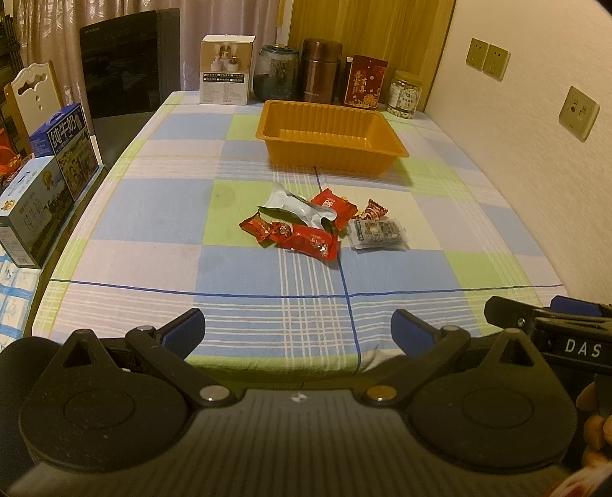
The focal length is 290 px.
[INFO] proximity winner the small brown candy @ x=376, y=210 vs the white box @ x=227, y=71: The small brown candy
[INFO] the brown flask @ x=320, y=71 z distance from camera: 679 mm
[INFO] camera-nearest of the silver-green pouch @ x=297, y=208 and the empty orange plastic tray @ x=331, y=134: The silver-green pouch
[INFO] est. distance the checked cloth @ x=153, y=237 to the small brown candy @ x=376, y=210: 323 mm
[INFO] further back: the point at x=359, y=103 or the checked cloth @ x=153, y=237: The point at x=359, y=103
[INFO] camera-to-point at x=404, y=250 distance: 395 mm
